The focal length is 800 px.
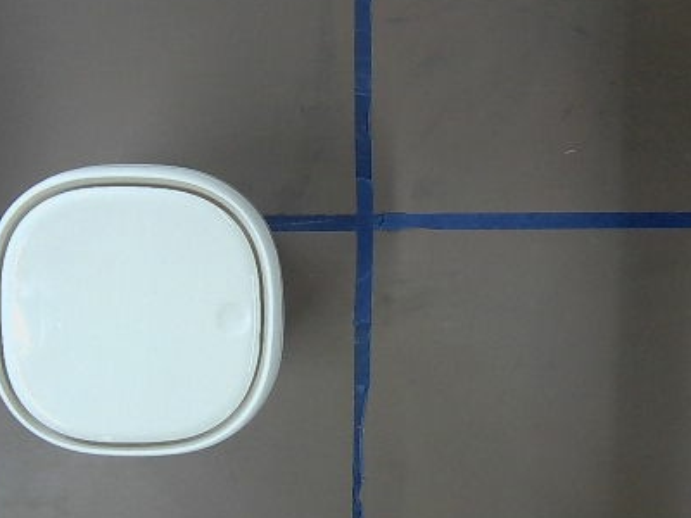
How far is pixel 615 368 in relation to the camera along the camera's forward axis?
0.492m

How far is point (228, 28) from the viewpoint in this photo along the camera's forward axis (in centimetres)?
46.2

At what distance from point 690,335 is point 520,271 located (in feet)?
0.365

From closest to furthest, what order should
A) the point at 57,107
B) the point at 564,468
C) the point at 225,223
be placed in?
the point at 225,223, the point at 57,107, the point at 564,468

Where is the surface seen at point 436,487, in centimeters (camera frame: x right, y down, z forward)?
(5.6, 14.1, 49.1)

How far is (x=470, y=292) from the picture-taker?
1.583ft

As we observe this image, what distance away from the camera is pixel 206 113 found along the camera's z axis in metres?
0.465

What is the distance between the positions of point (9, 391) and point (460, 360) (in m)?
0.258

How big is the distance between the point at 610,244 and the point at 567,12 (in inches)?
5.37

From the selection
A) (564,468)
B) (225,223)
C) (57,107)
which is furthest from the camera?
(564,468)

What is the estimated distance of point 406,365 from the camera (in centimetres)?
48.4

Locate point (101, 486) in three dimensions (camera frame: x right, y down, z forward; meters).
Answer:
(-0.150, 0.139, 0.482)

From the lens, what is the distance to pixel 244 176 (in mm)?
469

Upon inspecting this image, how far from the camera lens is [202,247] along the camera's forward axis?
0.337m

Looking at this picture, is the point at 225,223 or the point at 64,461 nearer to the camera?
the point at 225,223

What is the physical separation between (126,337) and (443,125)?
23.0 centimetres

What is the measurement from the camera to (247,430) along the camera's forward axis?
481mm

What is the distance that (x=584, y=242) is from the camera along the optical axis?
48.4 centimetres

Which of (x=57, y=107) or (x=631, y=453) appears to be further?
(x=631, y=453)

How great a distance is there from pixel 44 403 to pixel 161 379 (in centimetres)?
5.2

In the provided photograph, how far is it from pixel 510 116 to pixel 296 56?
5.08 inches

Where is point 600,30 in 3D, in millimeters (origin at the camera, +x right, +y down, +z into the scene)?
(146, -132, 475)

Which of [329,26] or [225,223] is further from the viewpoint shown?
[329,26]
